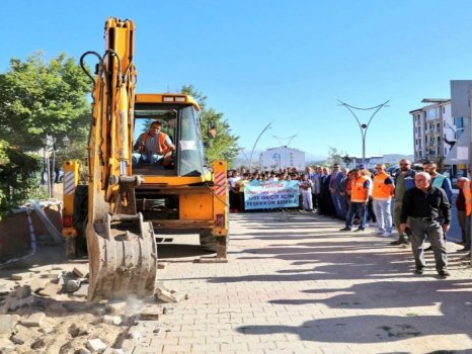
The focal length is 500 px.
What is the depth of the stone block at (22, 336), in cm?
466.8
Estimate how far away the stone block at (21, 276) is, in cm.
743.0
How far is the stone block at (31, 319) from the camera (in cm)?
494.9
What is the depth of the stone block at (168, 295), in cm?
603.9
